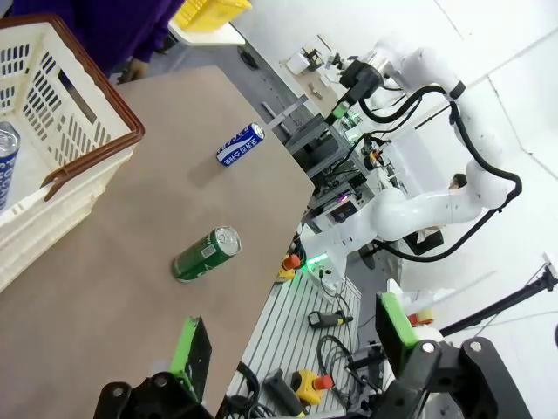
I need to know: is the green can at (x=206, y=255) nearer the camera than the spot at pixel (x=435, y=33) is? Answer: Yes
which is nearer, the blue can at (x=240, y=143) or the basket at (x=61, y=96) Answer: Looking at the blue can at (x=240, y=143) and the basket at (x=61, y=96), what sits nearer the lens is the basket.
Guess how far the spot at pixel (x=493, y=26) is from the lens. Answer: The spot at pixel (x=493, y=26) appears at a camera distance of 2.47 metres.
